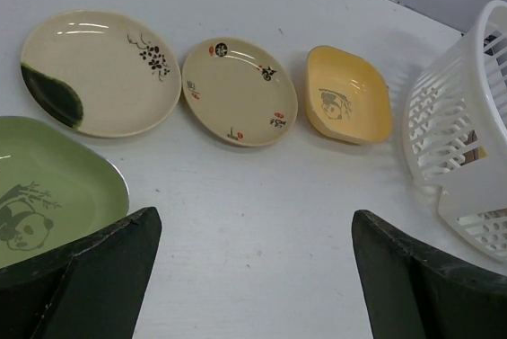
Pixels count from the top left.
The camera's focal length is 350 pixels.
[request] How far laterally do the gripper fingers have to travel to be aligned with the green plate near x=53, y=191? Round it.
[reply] Left: 19 cm.
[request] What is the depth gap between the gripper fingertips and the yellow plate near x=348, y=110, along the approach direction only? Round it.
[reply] Approximately 33 cm.
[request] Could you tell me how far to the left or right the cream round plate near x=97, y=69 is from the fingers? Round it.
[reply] Left: 18 cm.
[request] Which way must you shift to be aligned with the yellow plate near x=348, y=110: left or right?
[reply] Right.
